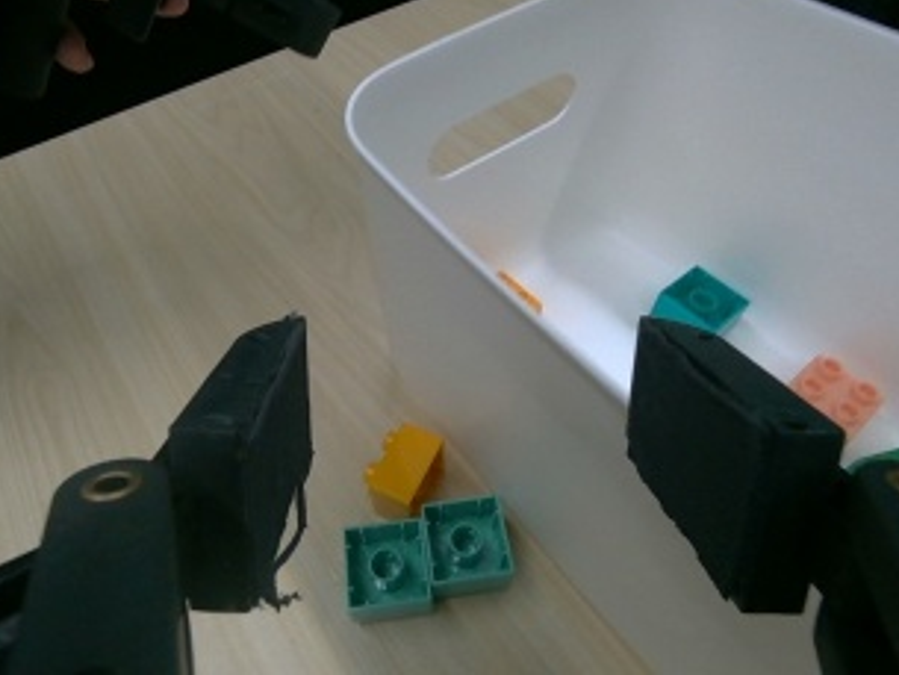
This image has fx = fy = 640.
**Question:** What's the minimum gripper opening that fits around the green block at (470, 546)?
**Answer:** 3.0cm.

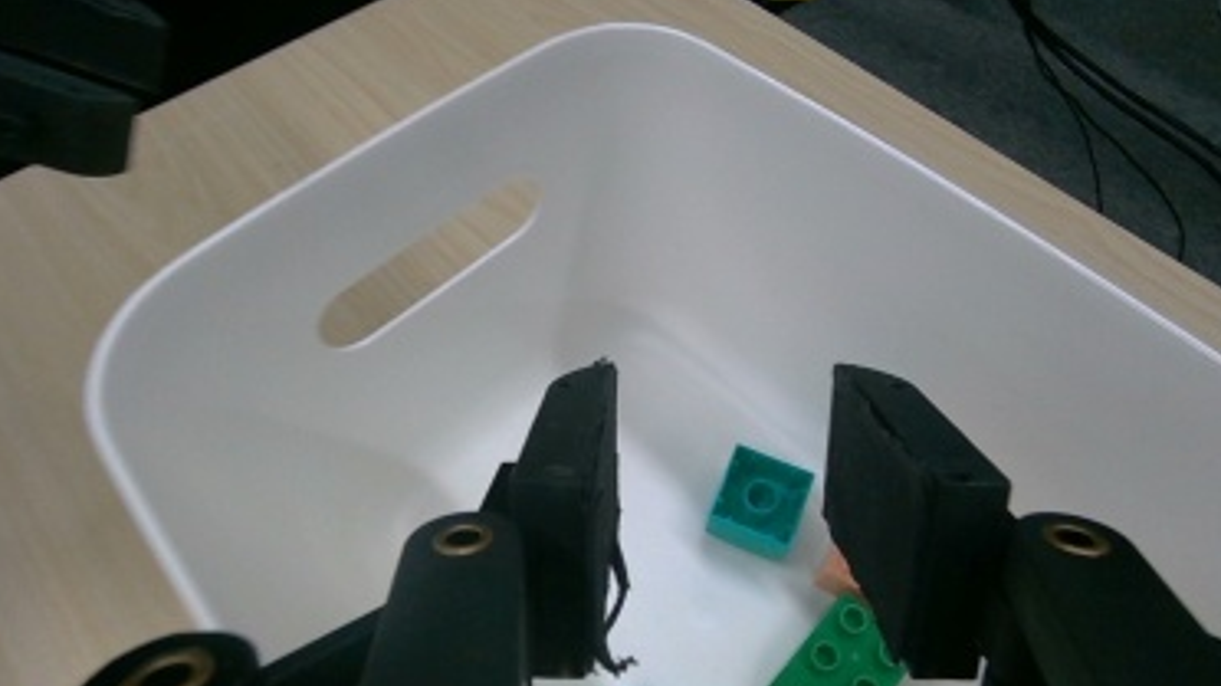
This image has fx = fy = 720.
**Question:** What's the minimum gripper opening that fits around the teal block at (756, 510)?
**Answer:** 3.1cm.

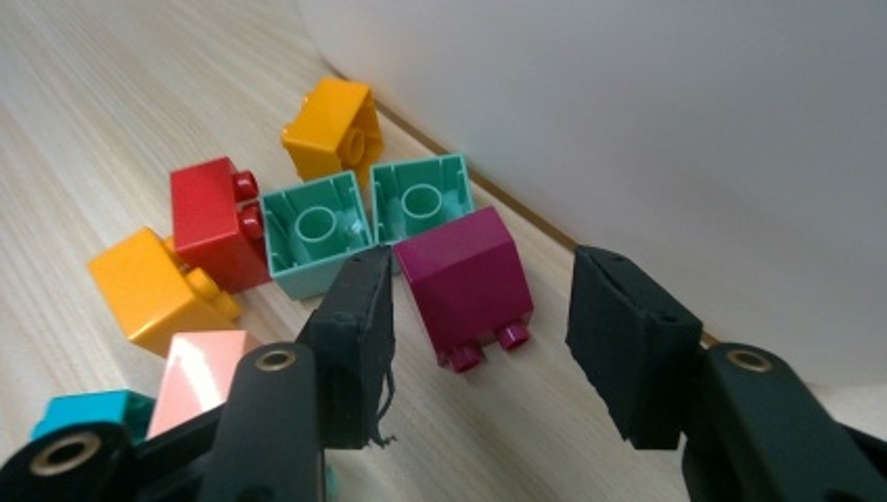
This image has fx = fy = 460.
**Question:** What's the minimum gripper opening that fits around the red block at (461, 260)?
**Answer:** 3.0cm.

